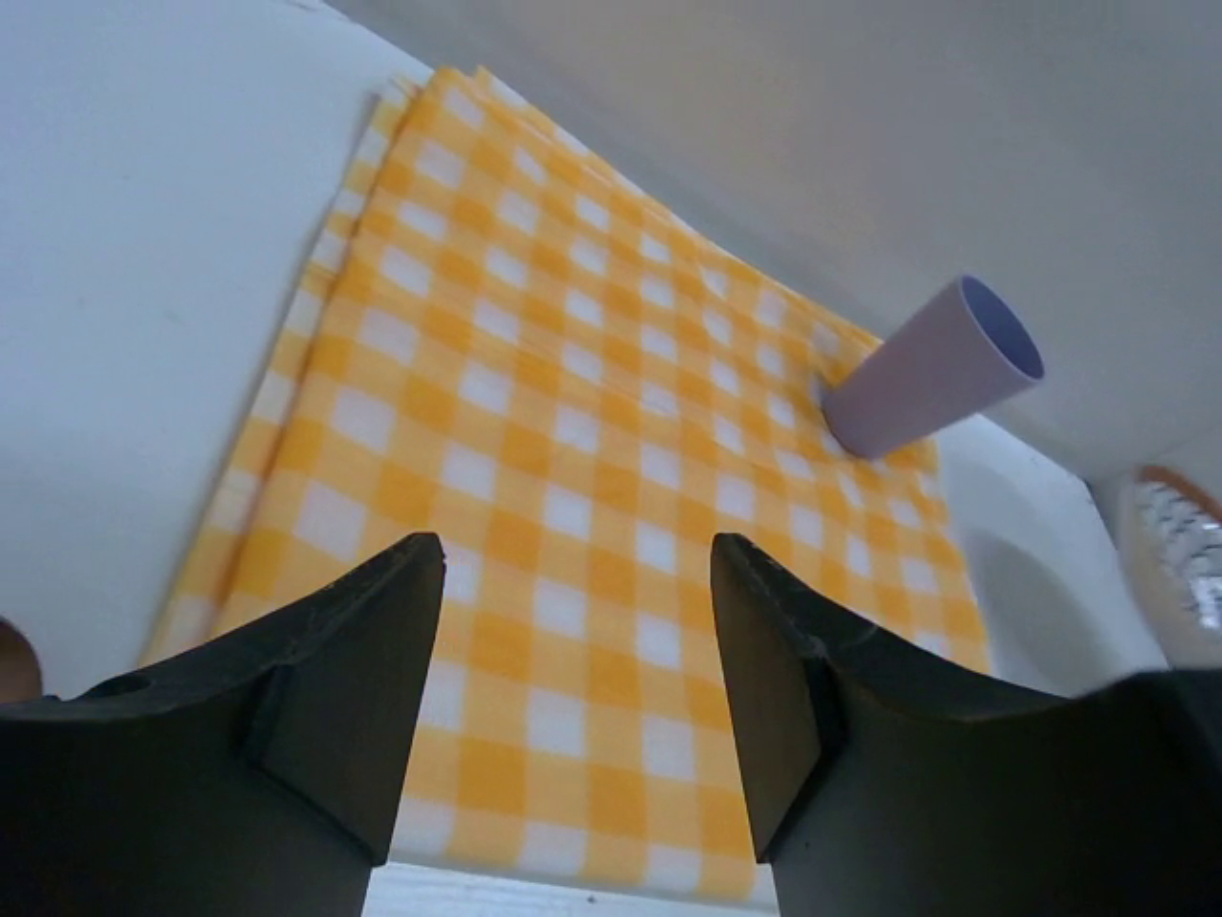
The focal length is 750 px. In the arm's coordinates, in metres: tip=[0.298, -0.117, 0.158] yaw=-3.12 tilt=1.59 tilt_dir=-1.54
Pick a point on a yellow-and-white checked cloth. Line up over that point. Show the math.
Yellow-and-white checked cloth: at (524, 367)
Going straight down, the gripper lands at: (352, 763)
Gap right in the picture ≈ 0.039 m
Gap up in the picture ≈ 0.203 m
Picture right, in the arm's axes = (cos(yaw), sin(yaw)) = (cos(-3.12), sin(-3.12)) = (-1.000, -0.022)
Picture up, in the arm's axes = (-sin(yaw), cos(yaw)) = (0.022, -1.000)
Move = gap right · picture right + gap up · picture up = 0.039 · (-1.000, -0.022) + 0.203 · (0.022, -1.000) = (-0.035, -0.204) m
Goal = tip + move = (0.298, -0.117) + (-0.035, -0.204) = (0.263, -0.321) m
Distance to move = √((-0.035)² + (-0.204)²) = 0.207 m
Lined up already (within 0.02 m)? 0.207 ≥ 0.02, so no
